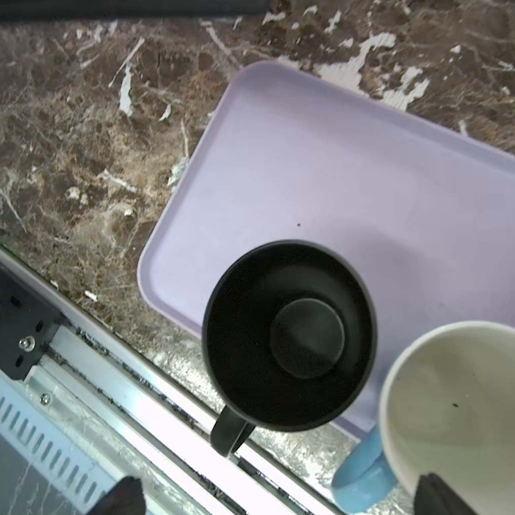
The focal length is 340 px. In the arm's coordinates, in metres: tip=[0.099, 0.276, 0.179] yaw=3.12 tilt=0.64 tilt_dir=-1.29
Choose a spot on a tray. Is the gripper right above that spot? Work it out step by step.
Tray: at (399, 172)
Spot straight below the gripper: (304, 434)
Error right in the image ≈ 0.064 m
Error up in the image ≈ 0.167 m
Image right, in the arm's axes = (cos(yaw), sin(yaw)) = (cos(3.12), sin(3.12)) = (-1.000, 0.022)
Image up, in the arm's axes = (-sin(yaw), cos(yaw)) = (-0.022, -1.000)
Move = error right × image right + error up × image up = 0.064 × (-1.000, 0.022) + 0.167 × (-0.022, -1.000) = (-0.068, -0.166) m
New position = tip + move = (0.099, 0.276) + (-0.068, -0.166) = (0.031, 0.110) m
Length of the move = √((-0.068)² + (-0.166)²) = 0.179 m
Lined up (within 0.02 m)? 0.179 ≥ 0.02, so no
